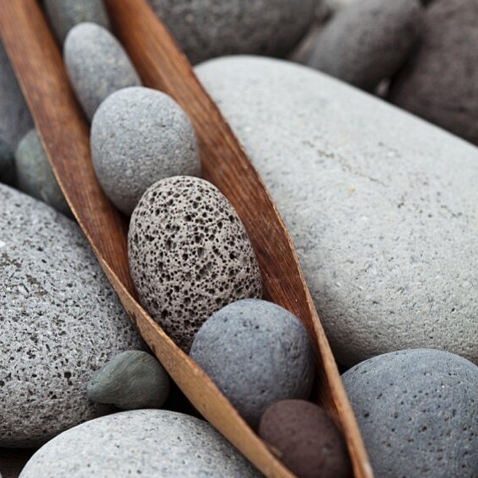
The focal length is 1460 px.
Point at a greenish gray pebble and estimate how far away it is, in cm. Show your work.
Location: (130, 383)
Edge pixels: (88, 384), (170, 379)
Size in the image = √((170 - 88)² + (384 - 379)²) = 82 px
Actual size ≈ 2.3 cm
Depth = focal length · actual size / size in the image = 1460 · 2.3 / 82 = 41.0 cm
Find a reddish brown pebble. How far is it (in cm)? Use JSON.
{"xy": [308, 444], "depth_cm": 36.1}
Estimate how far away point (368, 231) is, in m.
0.45
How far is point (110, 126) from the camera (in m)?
0.45
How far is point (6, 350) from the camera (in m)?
0.42
